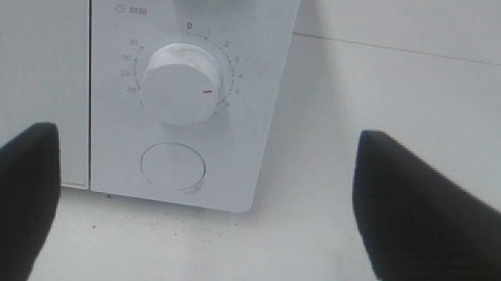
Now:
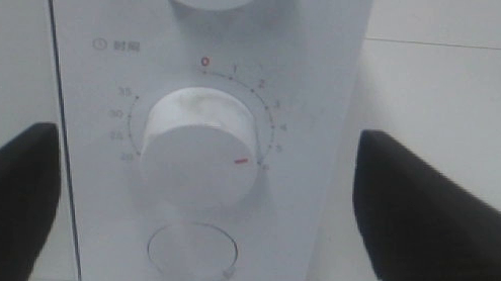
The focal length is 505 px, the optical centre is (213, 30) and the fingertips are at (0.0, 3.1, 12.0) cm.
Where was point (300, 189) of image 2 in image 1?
[251, 122]
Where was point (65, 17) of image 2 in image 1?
out of view
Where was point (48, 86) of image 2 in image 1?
[82, 36]
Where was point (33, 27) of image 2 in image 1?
out of view
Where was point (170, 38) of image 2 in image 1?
[167, 8]
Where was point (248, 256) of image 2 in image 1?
[213, 173]
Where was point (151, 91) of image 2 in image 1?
[151, 43]
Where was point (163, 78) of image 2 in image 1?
[160, 35]
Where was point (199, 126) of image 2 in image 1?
[180, 65]
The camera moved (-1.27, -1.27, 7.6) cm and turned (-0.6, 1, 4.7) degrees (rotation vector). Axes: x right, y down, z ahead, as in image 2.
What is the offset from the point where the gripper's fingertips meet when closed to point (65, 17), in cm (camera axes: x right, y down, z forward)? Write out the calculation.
Same point in image 1: out of view, so can't triangulate
Estimated depth: about 14.5 cm
Right of the camera = (x - centre x) * depth / focal length = (65 - 213) * 14.5 / 505 = -4.2 cm
Down from the camera = (y - centre y) * depth / focal length = (17 - 30) * 14.5 / 505 = -0.4 cm
Offset = (right, down, depth) - fingertips = (-4.2, -0.4, 14.5) - (0.0, 3.1, 12.0) = (-4.2, -3.5, 2.5) cm
Between the fingers? no
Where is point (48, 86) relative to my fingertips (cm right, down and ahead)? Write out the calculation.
Same point in image 1: (82, 36)
Lens distortion: small
Corrected for the turn = (82, 36) rotated by (0.6, -1, -4.7) degrees = (73, 42)
Parallax in y = 42 - 86 = -44 px
Pixels from centre = 42 - 30 = 12 px
Depth = (focal length * move down - pixels from centre * move ahead) / parallax = (505 * (-1.27) - 12 * 7.6) / (-44) = (-641.35 - 91.2) / (-44) = -732.55 / (-44) = 16.6 cm
Right of the camera = (x - centre x) * depth / focal length = (48 - 213) * 16.6 / 505 = -5.4 cm
Down from the camera = (y - centre y) * depth / focal length = (86 - 30) * 16.6 / 505 = 1.8 cm
Offset = (right, down, depth) - fingertips = (-5.4, 1.8, 16.6) - (0.0, 3.1, 12.0) = (-5.4, -1.3, 4.6) cm
Between the fingers? no
